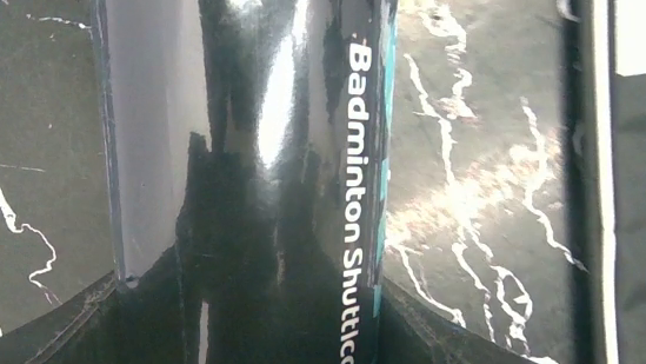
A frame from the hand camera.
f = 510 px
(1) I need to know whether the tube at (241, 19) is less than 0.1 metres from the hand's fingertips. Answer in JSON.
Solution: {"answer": true}
